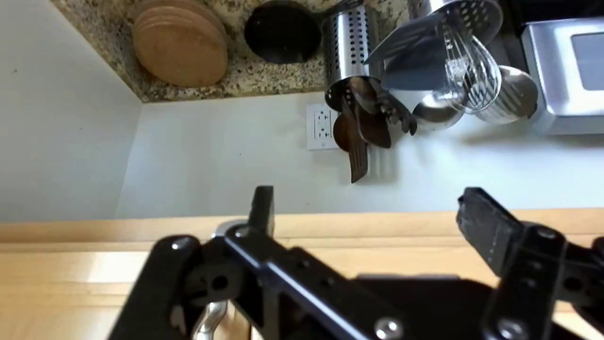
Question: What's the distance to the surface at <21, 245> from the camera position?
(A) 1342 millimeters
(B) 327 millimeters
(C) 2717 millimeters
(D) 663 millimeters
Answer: (B)

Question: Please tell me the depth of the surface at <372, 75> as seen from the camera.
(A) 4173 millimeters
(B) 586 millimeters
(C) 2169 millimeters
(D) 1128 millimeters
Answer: (B)

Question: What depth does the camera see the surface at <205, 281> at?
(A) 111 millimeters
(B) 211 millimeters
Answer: (A)

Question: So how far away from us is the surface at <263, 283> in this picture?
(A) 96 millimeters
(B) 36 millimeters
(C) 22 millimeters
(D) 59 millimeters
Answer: (A)

